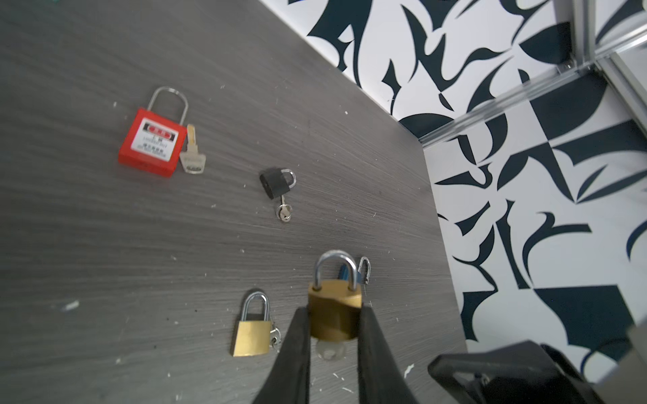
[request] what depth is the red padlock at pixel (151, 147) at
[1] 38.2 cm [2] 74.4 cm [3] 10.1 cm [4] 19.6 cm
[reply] 4
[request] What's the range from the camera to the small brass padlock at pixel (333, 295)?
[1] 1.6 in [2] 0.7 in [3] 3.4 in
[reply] 3
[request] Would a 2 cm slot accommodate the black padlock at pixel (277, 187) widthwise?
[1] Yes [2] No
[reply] 2
